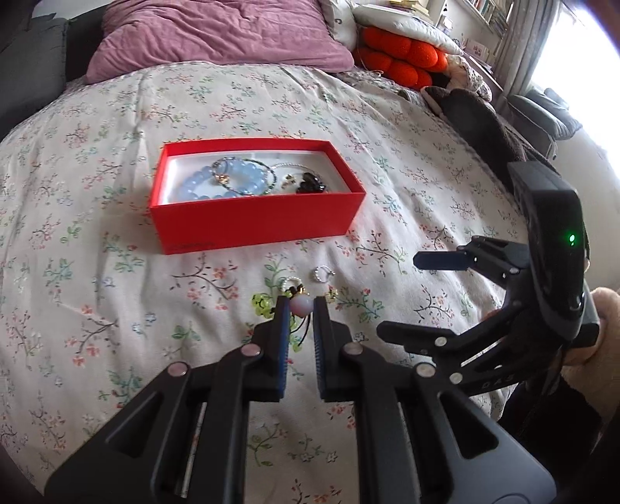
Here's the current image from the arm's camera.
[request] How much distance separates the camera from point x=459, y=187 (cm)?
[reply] Looks like 36.3 cm.
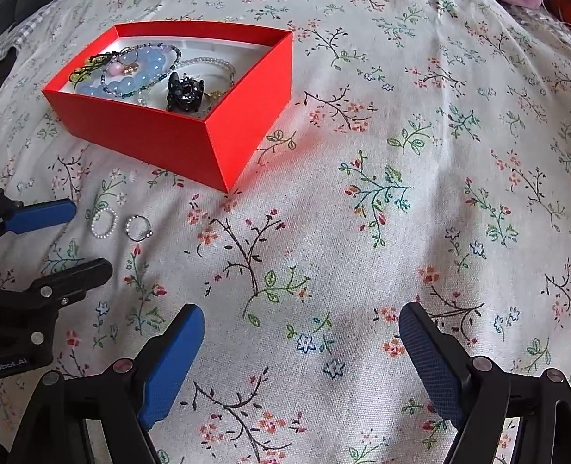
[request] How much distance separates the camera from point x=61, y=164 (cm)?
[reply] Looks like 17.8 cm.
